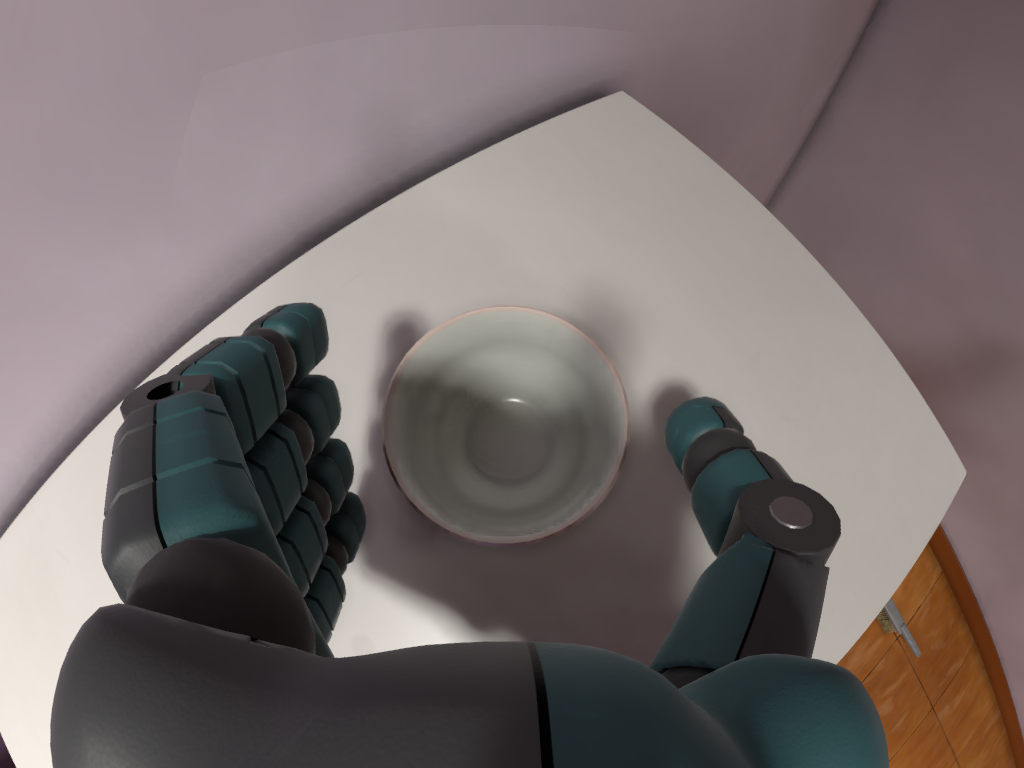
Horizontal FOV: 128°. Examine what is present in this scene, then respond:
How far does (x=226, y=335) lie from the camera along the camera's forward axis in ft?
0.88

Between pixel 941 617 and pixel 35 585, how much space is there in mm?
1953

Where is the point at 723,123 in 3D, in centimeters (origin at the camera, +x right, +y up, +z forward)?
(28.6, 35.3, 50.3)

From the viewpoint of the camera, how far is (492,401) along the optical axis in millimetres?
239

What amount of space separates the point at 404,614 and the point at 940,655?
1.71 meters

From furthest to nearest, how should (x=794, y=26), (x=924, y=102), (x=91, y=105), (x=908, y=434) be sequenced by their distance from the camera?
1. (x=924, y=102)
2. (x=794, y=26)
3. (x=908, y=434)
4. (x=91, y=105)

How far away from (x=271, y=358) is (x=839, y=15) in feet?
2.68

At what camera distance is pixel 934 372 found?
73.4cm

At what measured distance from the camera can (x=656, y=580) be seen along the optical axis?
0.21 m

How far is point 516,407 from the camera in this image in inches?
9.41

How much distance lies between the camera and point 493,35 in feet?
0.77

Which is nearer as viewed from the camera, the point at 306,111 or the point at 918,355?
the point at 306,111

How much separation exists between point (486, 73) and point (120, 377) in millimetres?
345

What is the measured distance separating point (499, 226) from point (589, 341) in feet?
0.42

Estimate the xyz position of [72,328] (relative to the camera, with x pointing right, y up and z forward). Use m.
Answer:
(-0.282, 0.036, 0.195)

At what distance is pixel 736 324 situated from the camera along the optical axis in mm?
256

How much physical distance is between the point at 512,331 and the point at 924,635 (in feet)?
5.30

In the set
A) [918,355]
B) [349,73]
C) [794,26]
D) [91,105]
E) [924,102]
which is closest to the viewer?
[91,105]

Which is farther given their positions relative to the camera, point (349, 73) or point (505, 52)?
point (505, 52)

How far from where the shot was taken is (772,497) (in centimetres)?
11.0

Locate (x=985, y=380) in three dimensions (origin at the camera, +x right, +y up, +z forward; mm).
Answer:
(1012, 7, 600)

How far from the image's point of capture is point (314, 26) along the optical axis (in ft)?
0.55

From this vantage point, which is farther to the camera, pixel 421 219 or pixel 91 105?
pixel 421 219
